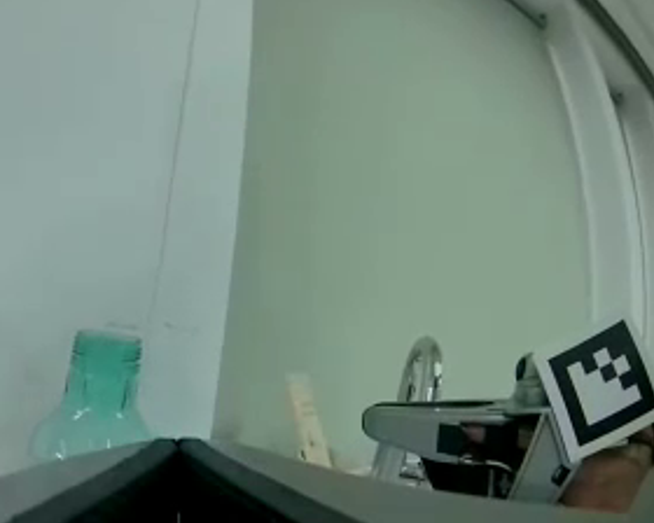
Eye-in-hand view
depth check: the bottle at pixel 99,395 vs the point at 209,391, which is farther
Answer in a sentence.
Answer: Comparing the point at 209,391 and the bottle at pixel 99,395, the more distant object is the point at 209,391.
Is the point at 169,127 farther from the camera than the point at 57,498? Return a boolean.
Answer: true
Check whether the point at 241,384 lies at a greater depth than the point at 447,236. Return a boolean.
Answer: false
